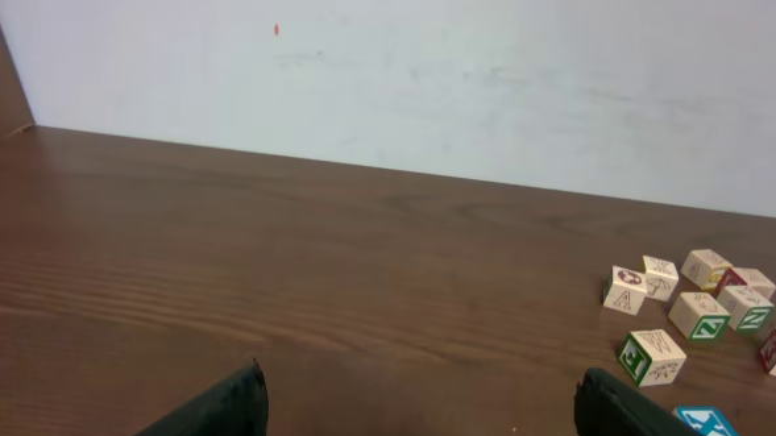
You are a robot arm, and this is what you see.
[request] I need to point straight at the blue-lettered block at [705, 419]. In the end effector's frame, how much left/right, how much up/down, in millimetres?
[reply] 177 millimetres right and 146 millimetres down.
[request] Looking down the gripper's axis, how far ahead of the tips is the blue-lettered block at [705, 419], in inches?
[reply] 4.6 inches.
